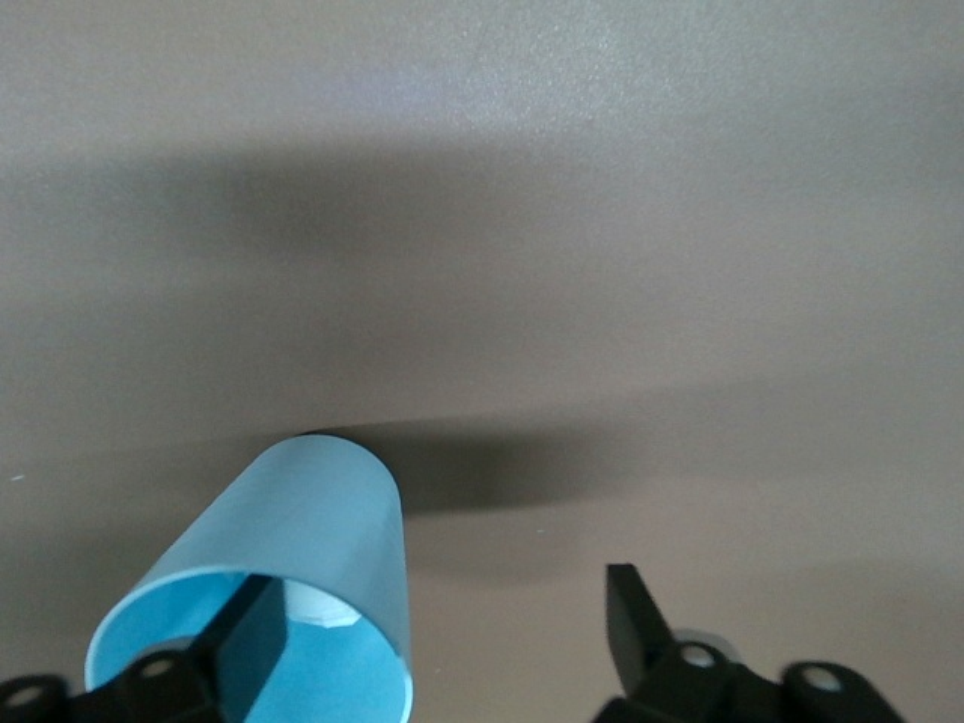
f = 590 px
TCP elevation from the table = 0.054 meters
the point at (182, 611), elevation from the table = 0.048 meters
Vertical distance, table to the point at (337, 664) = 0.049 meters
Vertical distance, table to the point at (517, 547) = 0.000 meters
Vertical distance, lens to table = 0.185 meters
